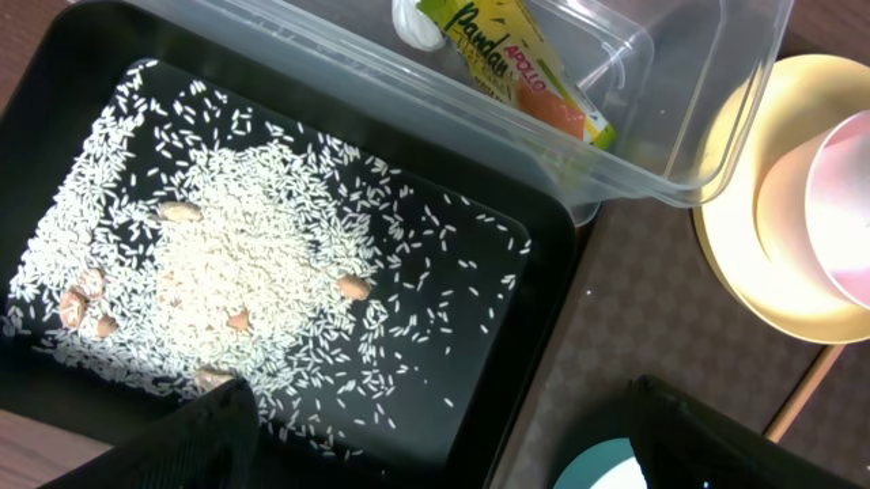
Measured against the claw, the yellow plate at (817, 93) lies right.
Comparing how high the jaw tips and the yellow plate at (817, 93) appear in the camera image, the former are lower.
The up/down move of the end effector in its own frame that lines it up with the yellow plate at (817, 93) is 4 cm up.
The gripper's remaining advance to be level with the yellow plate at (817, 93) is 24 cm.
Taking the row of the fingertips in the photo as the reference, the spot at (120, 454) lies below it.
